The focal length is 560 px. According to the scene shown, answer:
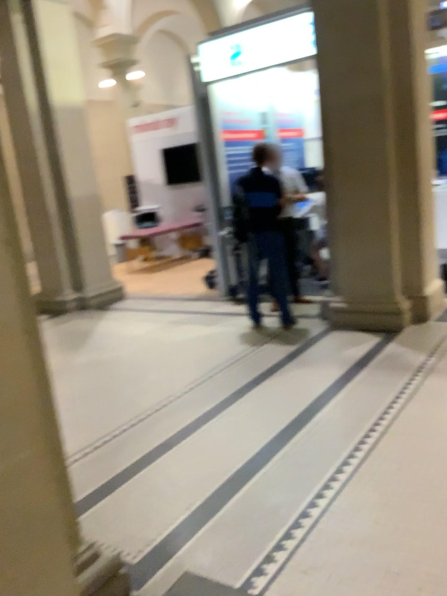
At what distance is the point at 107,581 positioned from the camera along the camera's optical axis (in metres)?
1.95

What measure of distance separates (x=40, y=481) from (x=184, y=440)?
5.57ft

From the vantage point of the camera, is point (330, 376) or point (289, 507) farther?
point (330, 376)

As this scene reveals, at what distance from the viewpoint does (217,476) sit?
2833 mm

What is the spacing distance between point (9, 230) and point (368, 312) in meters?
3.77

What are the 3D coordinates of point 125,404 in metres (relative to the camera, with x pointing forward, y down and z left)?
(3.91, 0.75, 0.69)

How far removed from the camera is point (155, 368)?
15.2ft

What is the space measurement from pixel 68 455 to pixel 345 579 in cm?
179

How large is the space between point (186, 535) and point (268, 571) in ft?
1.41

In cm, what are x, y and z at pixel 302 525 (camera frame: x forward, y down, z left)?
(236, 96, -33)

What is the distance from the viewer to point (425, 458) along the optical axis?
109 inches

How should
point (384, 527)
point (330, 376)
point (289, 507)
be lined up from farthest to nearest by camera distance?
point (330, 376) > point (289, 507) > point (384, 527)

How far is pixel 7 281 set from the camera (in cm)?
152

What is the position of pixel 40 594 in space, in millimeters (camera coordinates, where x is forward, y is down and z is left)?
(1637, 874, 539)

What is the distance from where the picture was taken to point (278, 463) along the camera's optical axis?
114 inches

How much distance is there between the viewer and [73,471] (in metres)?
3.03

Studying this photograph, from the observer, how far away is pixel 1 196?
1.50 meters

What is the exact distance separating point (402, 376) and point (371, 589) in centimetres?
207

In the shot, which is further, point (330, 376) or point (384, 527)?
point (330, 376)

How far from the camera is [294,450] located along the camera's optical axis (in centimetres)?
300

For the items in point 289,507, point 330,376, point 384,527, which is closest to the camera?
point 384,527

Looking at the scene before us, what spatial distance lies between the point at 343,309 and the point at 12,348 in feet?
12.5
